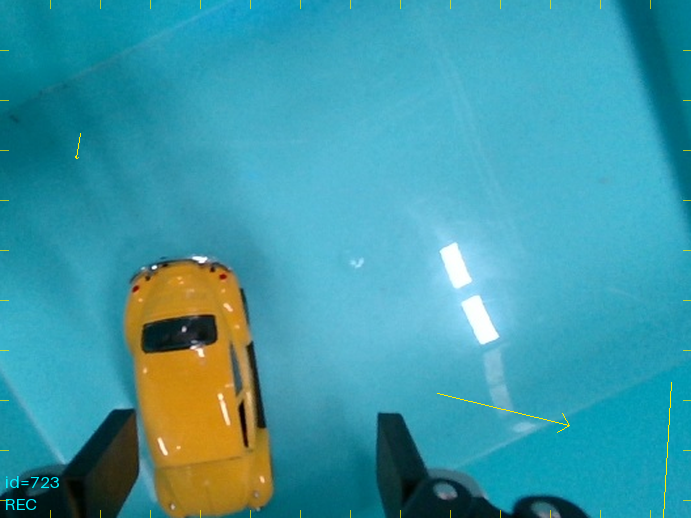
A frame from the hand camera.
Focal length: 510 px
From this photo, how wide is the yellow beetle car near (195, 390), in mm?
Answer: 43 millimetres
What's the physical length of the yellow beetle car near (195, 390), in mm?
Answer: 96 millimetres end to end.
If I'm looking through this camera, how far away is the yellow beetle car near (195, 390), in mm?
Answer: It's 174 millimetres away.
